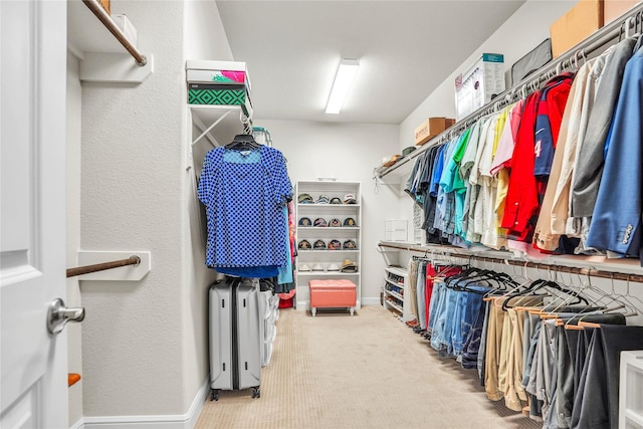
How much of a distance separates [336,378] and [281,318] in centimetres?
196

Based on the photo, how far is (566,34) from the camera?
1875 mm

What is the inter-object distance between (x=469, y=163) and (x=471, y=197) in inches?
8.7

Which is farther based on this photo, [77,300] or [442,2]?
[442,2]

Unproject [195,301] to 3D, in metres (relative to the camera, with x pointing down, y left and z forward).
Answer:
(0.54, 0.77, 2.10)

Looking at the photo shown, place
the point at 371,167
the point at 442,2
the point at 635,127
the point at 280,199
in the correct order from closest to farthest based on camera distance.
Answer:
the point at 635,127 → the point at 280,199 → the point at 442,2 → the point at 371,167

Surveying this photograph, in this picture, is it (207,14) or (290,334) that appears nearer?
(207,14)

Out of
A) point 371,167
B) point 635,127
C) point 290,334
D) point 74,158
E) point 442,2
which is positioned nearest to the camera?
point 635,127

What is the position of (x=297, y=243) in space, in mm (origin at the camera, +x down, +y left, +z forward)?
(437, 354, 5145)

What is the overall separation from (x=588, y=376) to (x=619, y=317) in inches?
14.9

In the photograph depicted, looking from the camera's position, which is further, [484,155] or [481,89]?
[481,89]

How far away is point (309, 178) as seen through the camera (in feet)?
17.8

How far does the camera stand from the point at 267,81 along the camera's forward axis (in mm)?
4039

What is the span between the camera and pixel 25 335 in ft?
1.98

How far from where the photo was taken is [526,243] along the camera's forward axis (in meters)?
1.72

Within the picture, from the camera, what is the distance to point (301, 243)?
516cm

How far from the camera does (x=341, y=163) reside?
547 cm

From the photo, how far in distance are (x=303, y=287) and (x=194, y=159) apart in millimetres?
3397

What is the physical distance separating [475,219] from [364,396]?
143 cm

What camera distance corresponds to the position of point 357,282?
207 inches

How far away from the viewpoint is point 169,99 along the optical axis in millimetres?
1896

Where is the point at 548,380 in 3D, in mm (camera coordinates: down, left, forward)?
(830, -1134, 1717)

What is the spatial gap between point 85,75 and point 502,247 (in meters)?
2.59
